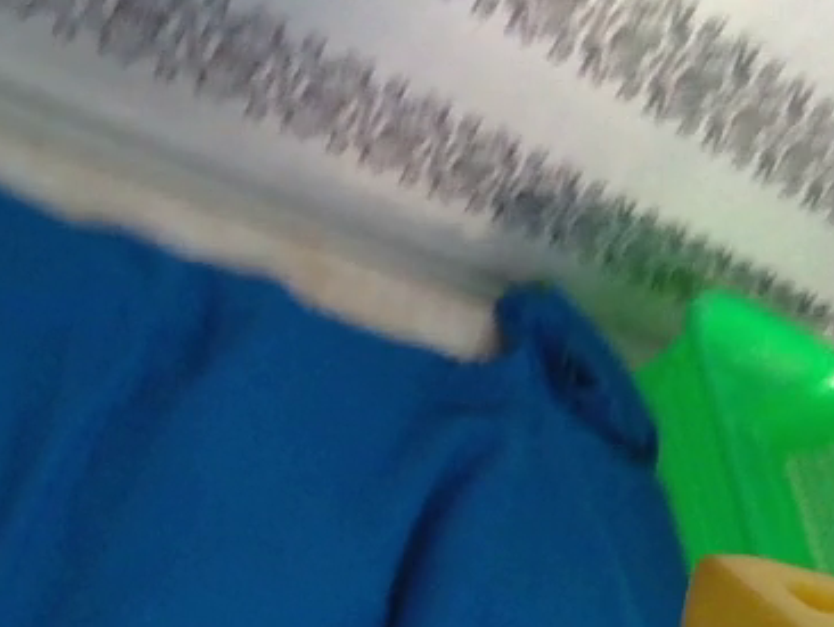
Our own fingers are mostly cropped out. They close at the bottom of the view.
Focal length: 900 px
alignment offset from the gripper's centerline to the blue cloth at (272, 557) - 1.9 centimeters to the left, then 24.2 centimeters down
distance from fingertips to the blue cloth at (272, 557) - 35.4 centimeters
